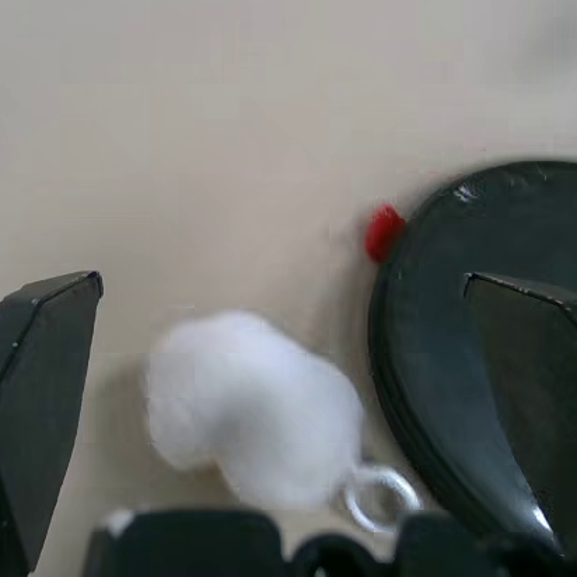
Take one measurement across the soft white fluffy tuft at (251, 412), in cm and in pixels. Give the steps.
Actual size ≈ 4.7 cm
Edges: (222, 471), (289, 337)
Size in pixels = √((289 − 222)² + (471 − 337)²) = 150 px
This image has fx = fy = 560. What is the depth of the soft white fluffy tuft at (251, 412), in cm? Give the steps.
Depth = focal length × actual size / size in pixels = 560 × 4.7 / 150 = 17.5 cm
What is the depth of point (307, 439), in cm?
16.6
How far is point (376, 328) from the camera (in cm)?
19.7
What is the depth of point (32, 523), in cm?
6.9
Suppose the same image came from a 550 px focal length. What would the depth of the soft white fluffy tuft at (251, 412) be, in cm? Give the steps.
Depth = focal length × actual size / size in pixels = 550 × 4.7 / 150 = 17.2 cm
